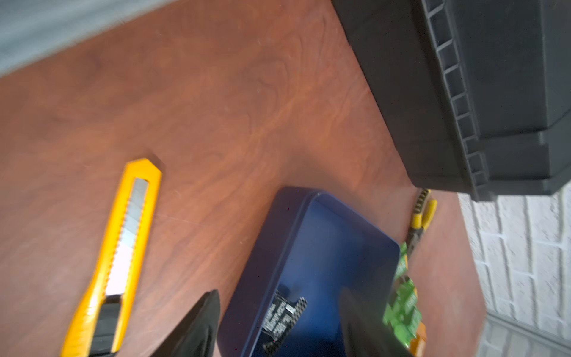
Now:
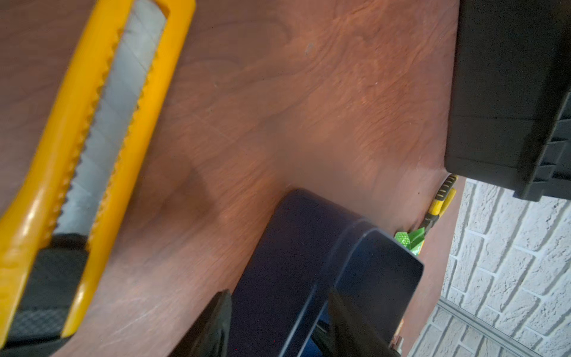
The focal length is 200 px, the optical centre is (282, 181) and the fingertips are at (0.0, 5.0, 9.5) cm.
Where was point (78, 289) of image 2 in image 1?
[118, 324]
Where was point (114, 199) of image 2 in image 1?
[133, 273]
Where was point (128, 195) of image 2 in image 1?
[139, 270]
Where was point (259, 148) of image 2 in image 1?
[216, 222]
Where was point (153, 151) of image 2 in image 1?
[151, 243]
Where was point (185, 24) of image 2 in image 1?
[157, 182]
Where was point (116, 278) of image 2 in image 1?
[138, 318]
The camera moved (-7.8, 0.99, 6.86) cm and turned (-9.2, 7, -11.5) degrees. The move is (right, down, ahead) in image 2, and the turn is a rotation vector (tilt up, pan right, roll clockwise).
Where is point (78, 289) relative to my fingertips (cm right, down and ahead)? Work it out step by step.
Same point in image 1: (118, 324)
Lens distortion: small, but non-square pixels can throw off triangulation
Depth by eye ~ 7.6 cm
Right of the camera ~ -7.8 cm
Down from the camera ~ 3.8 cm
Offset = (right, down, depth) - fingertips = (-7.8, 3.8, 7.6) - (0.0, 5.0, 9.5) = (-7.8, -1.2, -1.9) cm
If I closed now, would that point be between the fingertips? no
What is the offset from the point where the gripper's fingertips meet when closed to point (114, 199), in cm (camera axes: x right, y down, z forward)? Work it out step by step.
Same point in image 1: (133, 273)
Lens distortion: small
With the camera's turn undone = (133, 273) rotated by (9.2, -7, 11.5) degrees = (86, 209)
Parallax in x = 86 - 114 = -28 px
Pixels from centre = 86 - 282 = -196 px
Depth = (focal length * move right - pixels from centre * move ahead) / parallax = (200 * (-7.8) - (-196) * 6.86) / (-28) = (-1560 - (-1344.56)) / (-28) = -215.44 / (-28) = 7.7 cm
Right of the camera = (x - centre x) * depth / focal length = (114 - 282) * 7.7 / 200 = -6.5 cm
Down from the camera = (y - centre y) * depth / focal length = (199 - 181) * 7.7 / 200 = 0.7 cm
Offset = (right, down, depth) - fingertips = (-6.5, 0.7, 7.7) - (0.0, 5.0, 9.5) = (-6.5, -4.3, -1.8) cm
If I closed now, would that point be between the fingertips? no
